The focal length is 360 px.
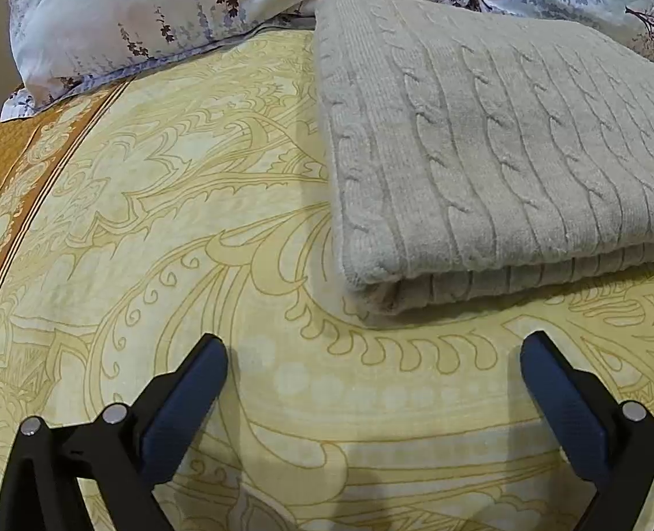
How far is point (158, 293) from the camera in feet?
0.428

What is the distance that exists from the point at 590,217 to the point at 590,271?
28 millimetres

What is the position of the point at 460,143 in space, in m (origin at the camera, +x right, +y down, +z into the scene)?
(0.044, -0.041, 0.107)

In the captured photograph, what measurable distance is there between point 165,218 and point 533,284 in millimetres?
158

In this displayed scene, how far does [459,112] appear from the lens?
10.9cm

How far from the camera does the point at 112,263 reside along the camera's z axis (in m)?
0.144

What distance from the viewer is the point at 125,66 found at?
27.0 centimetres

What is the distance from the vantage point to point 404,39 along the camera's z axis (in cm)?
12.3

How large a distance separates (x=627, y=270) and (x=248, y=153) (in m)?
0.188

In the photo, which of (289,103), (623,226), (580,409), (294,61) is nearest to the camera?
(580,409)

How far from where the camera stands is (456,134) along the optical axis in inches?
4.23

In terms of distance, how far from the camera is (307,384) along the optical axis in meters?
0.106

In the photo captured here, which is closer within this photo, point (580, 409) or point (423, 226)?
point (580, 409)

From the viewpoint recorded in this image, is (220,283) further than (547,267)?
Yes

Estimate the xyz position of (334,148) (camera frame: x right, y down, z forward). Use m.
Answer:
(0.002, -0.038, 0.113)

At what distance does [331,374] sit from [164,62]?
33.0cm

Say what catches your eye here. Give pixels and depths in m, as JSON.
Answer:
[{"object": "sweater", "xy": [539, 164], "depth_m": 0.103}, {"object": "yellow patterned bedspread", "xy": [158, 233], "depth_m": 0.150}]

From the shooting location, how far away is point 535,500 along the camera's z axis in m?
0.076
